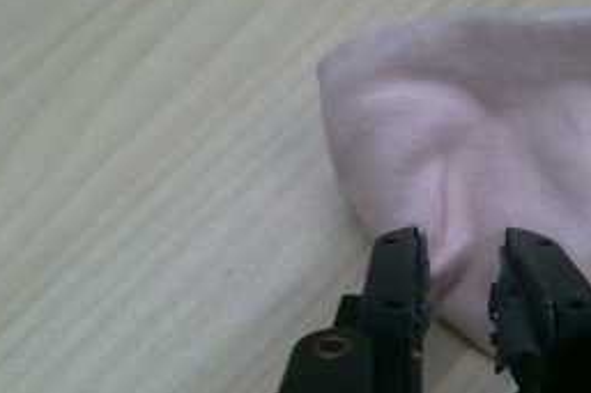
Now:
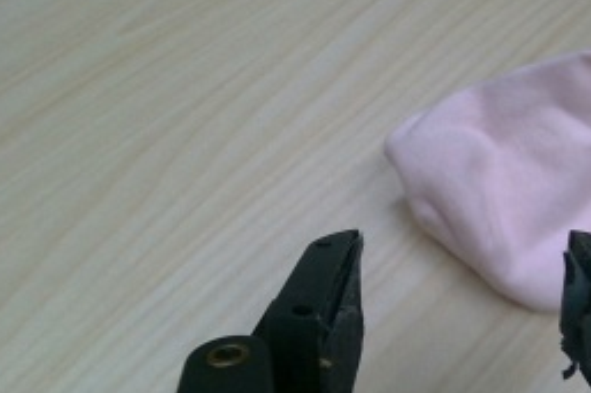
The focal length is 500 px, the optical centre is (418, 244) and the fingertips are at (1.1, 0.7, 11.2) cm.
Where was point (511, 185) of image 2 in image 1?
[488, 184]
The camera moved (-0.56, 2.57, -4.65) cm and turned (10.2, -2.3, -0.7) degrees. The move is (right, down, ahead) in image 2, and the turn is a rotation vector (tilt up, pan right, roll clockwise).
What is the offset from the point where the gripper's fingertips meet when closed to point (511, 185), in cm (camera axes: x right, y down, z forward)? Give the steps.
In image 1: (488, 184)
Lens distortion: small
With the camera's turn undone = (488, 184) rotated by (-10.2, 2.3, 0.7) degrees = (508, 274)
Parallax in y = 274 - 185 = 89 px
Pixels from centre = 274 - 244 = 30 px
Depth = (focal length * move down - pixels from centre * move ahead) / parallax = (500 * 2.57 - 30 * (-4.65)) / 89 = (1285 - (-139.5)) / 89 = 1424.5 / 89 = 16.0 cm
Right of the camera = (x - centre x) * depth / focal length = (511 - 418) * 16.0 / 500 = 3.0 cm
Down from the camera = (y - centre y) * depth / focal length = (185 - 244) * 16.0 / 500 = -1.9 cm
From the fingertips = (right, down, depth) - fingertips = (3.0, -1.9, 16.0) - (1.1, 0.7, 11.2) = (1.9, -2.6, 4.8) cm
Between the fingers? no
